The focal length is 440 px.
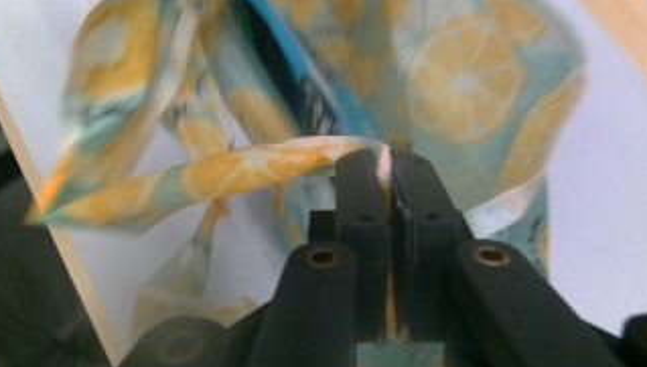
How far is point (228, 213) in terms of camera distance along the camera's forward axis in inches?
14.97

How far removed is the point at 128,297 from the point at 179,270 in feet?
0.157

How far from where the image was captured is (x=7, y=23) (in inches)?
17.17

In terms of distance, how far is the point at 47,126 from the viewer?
0.413 m

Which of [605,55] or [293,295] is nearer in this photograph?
[293,295]

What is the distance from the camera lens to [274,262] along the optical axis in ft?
1.211

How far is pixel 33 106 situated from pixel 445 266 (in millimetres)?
459

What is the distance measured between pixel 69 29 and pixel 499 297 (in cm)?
48.4

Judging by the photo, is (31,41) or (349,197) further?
(31,41)

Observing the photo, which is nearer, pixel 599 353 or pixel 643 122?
pixel 599 353

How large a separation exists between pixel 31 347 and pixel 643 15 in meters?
0.720

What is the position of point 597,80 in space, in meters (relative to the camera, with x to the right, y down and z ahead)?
(0.241, -0.091, 0.373)

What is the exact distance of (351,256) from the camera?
7.1cm

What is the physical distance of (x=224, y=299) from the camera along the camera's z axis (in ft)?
1.221

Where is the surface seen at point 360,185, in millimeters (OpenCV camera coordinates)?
(8, 0, 92)

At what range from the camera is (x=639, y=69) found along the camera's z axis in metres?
0.372

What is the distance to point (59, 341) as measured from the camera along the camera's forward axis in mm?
533
